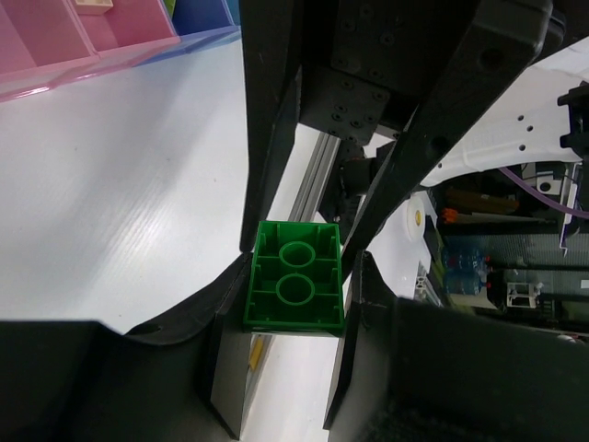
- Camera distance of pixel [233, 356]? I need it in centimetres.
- 9.7 cm
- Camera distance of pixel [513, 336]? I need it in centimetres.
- 3.8 cm
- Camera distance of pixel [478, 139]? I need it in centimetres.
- 45.5 cm
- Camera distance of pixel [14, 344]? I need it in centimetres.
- 3.6 cm
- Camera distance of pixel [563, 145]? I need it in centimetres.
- 38.9 cm
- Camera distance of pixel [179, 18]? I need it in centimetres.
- 36.0 cm
